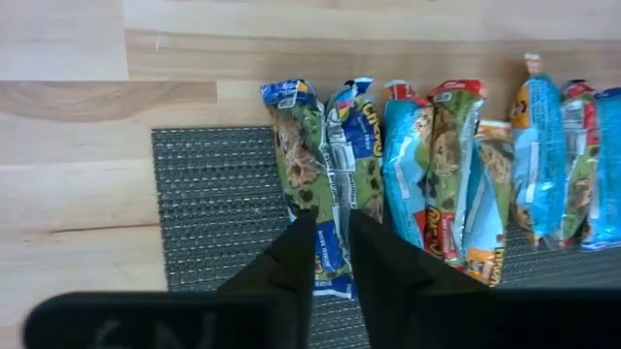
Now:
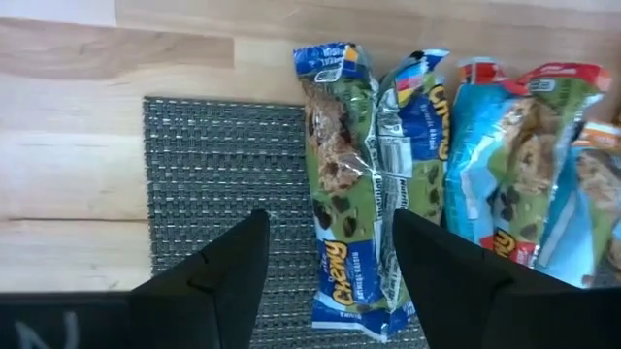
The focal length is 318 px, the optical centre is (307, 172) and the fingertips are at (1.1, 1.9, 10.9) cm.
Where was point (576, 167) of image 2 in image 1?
[480, 153]
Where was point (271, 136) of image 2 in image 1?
[249, 150]
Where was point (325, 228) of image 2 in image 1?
[296, 215]
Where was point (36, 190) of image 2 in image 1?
[72, 207]
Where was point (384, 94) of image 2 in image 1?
[329, 112]
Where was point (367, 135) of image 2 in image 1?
[320, 143]
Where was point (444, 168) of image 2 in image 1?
[380, 162]
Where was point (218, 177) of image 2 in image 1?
[212, 185]
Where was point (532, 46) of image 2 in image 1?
[437, 68]
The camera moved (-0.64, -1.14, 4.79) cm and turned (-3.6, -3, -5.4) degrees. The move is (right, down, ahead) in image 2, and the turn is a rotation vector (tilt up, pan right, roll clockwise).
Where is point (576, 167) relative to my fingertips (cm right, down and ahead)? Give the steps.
In image 1: (480, 153)
Lens distortion: small
Without the rotation = (480, 153) rotated by (3.6, 3, 5.4) degrees = (505, 150)
Shift in x = 505 − 576 = -71 px
Pixels from centre = 505 − 307 = 198 px
Depth = (focal length × move right − pixels from centre × move ahead) / shift = (318 × (-0.64) − 198 × 4.79) / (-71) = (-203.52 − 948.42) / (-71) = -1151.94 / (-71) = 16.2 cm
Right of the camera ≈ 13.9 cm
Down from the camera ≈ -0.3 cm
From the fingertips = (right, down, depth) − fingertips = (13.9, -0.3, 16.2) − (1.1, 1.9, 10.9) = (12.8, -2.2, 5.3) cm
Between the fingers? no
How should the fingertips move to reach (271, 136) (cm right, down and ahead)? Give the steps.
In image 1: (249, 150)
Lens distortion: small
Without the rotation = (249, 150) rotated by (3.6, 3, 5.4) degrees = (269, 126)
Shift in y = 126 − 136 = -10 px
Pixels from centre = 126 − 172 = -46 px
Depth = (focal length × move down − pixels from centre × move ahead) / shift = (318 × (-1.14) − (-46) × 4.79) / (-10) = (-362.52 − (-220.34)) / (-10) = -142.18 / (-10) = 14.2 cm
Right of the camera = (x − centre x) × depth / focal length = (271 − 307) × 14.2 / 318 = -1.6 cm
Down from the camera = (y − centre y) × depth / focal length = (136 − 172) × 14.2 / 318 = -1.6 cm
From the fingertips = (right, down, depth) − fingertips = (-1.6, -1.6, 14.2) − (1.1, 1.9, 10.9) = (-2.7, -3.5, 3.3) cm
Between the fingers? no
